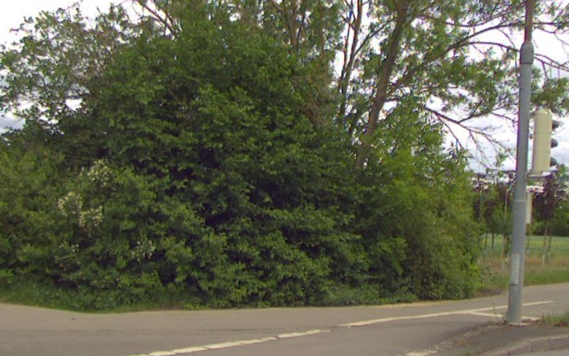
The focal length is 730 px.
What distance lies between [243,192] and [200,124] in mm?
1451

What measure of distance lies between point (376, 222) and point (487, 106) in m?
7.36

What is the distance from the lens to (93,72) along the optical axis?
45.2ft

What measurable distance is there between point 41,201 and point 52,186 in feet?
1.38

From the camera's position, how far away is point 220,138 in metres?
13.9

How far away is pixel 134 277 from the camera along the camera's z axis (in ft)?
42.7

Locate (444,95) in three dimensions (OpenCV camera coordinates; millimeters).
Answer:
(4529, -2248, 21886)

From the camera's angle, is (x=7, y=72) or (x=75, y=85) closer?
(x=7, y=72)

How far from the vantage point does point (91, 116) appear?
15727 mm

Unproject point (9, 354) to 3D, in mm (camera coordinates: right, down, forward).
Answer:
(-2958, 1814, 7542)

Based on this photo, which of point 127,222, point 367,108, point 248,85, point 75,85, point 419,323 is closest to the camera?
point 419,323

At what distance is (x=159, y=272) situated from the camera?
43.7ft

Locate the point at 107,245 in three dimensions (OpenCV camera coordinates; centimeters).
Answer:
(-318, 115, 1290)

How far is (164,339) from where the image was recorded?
29.6ft

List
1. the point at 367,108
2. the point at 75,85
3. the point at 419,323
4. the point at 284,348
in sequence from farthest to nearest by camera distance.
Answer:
the point at 367,108
the point at 75,85
the point at 419,323
the point at 284,348

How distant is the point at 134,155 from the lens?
1475 cm

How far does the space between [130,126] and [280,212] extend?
3.20 metres

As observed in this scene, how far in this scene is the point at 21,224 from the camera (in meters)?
13.7

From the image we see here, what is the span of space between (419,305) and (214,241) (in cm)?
468

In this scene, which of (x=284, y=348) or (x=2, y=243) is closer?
(x=284, y=348)

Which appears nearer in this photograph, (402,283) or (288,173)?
(288,173)

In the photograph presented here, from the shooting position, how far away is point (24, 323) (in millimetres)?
10024

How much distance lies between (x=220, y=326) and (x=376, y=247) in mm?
6517
